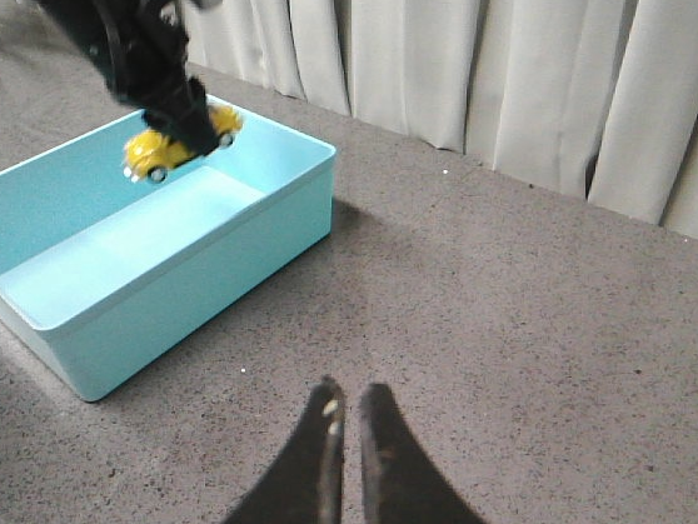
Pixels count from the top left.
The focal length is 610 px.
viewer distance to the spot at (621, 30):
0.564 meters
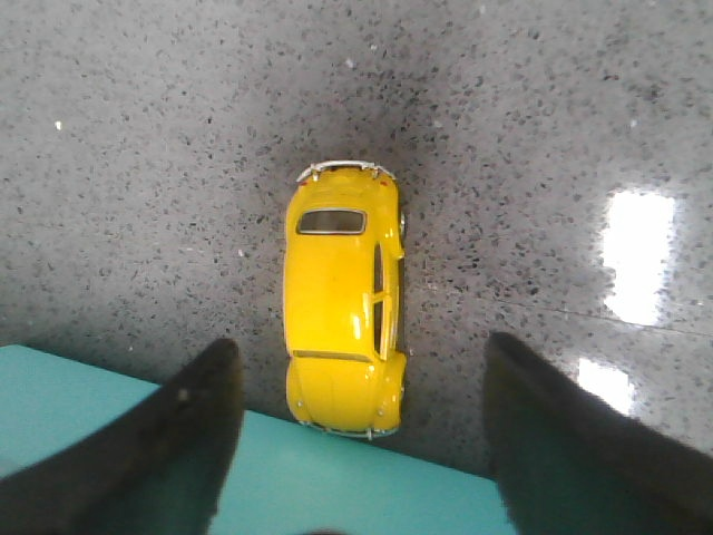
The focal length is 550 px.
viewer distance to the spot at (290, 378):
0.223 meters
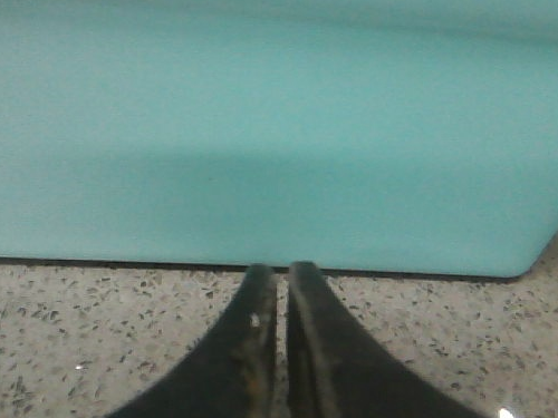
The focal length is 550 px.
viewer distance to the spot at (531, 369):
0.167 meters
